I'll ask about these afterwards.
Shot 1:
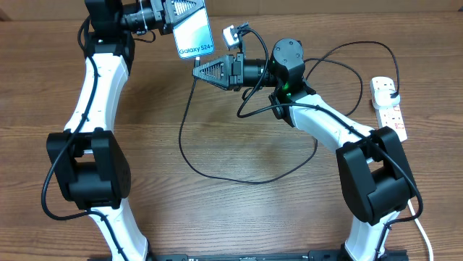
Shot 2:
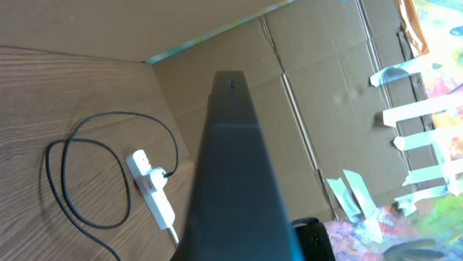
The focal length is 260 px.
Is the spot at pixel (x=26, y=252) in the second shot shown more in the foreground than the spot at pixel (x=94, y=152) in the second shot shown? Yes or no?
Yes.
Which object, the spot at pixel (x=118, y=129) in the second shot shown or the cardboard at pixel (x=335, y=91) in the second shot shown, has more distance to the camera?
The cardboard at pixel (x=335, y=91) in the second shot shown, I'd say.
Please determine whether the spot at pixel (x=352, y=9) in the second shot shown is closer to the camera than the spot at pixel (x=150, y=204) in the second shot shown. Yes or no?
No.
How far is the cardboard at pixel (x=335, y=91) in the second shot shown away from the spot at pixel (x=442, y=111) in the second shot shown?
14 inches or so.
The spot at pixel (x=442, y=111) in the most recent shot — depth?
It's roughly 35 inches from the lens.
